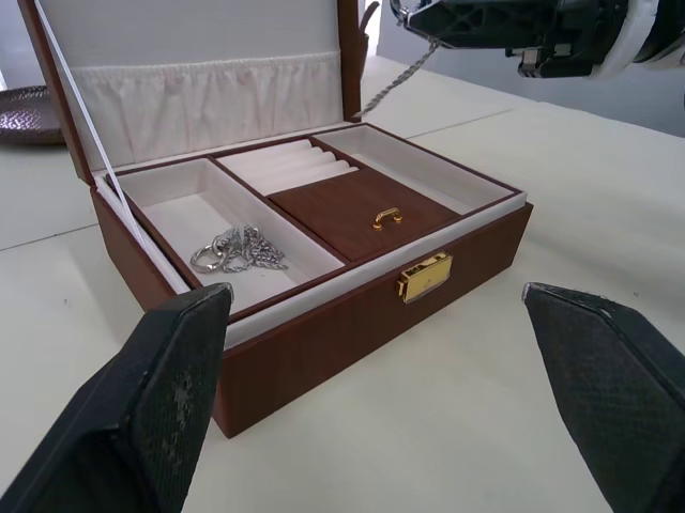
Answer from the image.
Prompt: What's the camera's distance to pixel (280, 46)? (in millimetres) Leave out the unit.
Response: 327

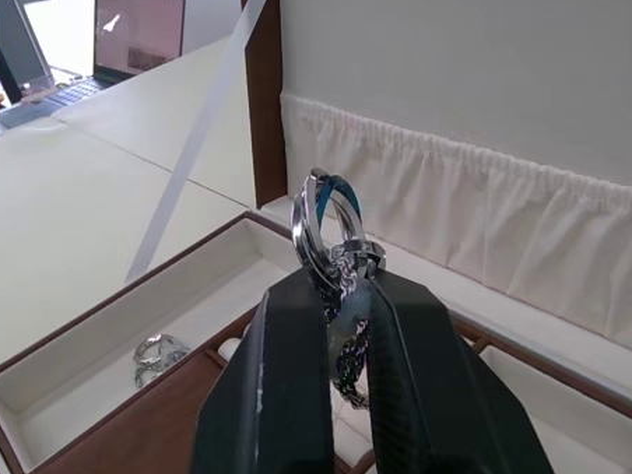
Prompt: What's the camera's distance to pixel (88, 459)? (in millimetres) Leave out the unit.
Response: 185

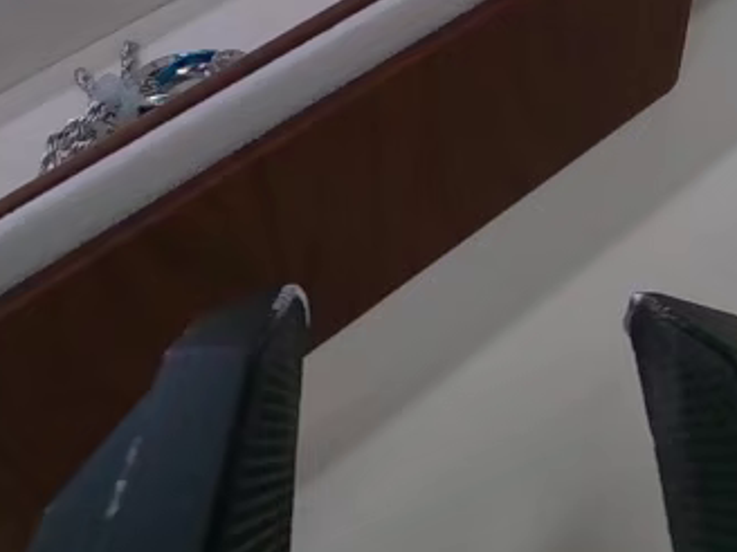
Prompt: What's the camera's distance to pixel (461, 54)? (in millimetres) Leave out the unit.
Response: 142

